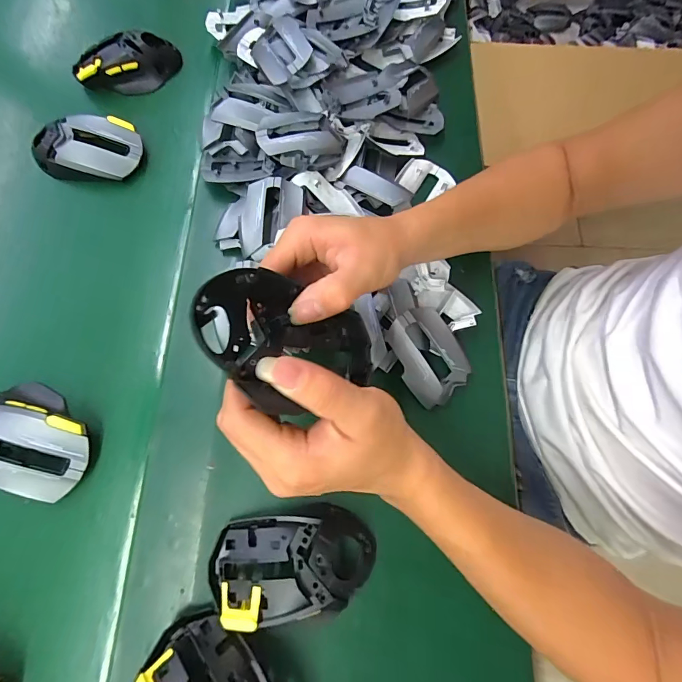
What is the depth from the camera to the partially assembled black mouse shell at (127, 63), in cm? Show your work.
Edges: (79, 56), (181, 69)
Real span parallel to the image plane ≈ 11.7 cm
Span in pixels = sqrt((181 - 79)^2 + (69 - 56)^2) = 103 px
Focal length ≈ 400 px
Distance = focal length * real span / span in pixels = 400 * 11.7 / 103 = 45.4 cm
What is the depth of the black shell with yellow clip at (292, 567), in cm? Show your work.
Edges: (208, 582), (376, 542)
Real span parallel to the image plane ≈ 12.5 cm
Span in pixels = sqrt((376 - 208)^2 + (582 - 542)^2) = 173 px
Distance = focal length * real span / span in pixels = 400 * 12.5 / 173 = 28.9 cm
